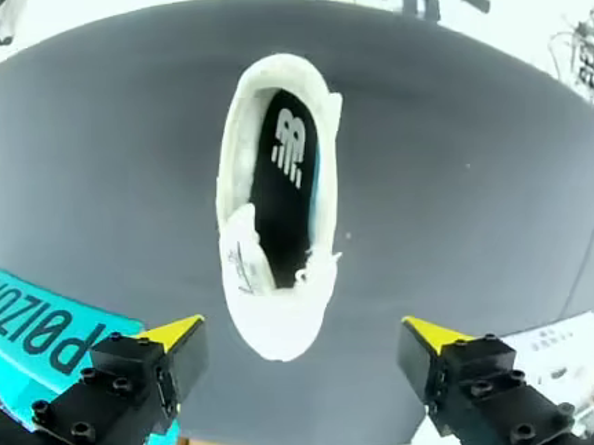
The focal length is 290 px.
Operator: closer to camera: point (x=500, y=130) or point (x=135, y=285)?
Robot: point (x=500, y=130)
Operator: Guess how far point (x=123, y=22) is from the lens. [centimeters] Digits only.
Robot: 22.5
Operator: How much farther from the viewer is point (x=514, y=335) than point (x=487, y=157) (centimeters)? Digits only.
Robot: 8.0
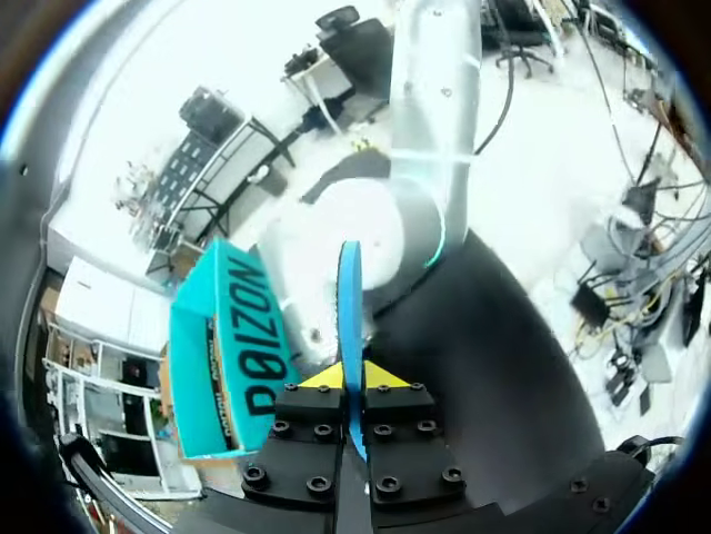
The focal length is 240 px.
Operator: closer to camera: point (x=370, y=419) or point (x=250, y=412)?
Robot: point (x=370, y=419)
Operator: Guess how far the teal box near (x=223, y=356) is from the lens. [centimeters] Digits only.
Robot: 28.7
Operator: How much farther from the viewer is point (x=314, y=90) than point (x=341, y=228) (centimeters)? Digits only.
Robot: 141.8
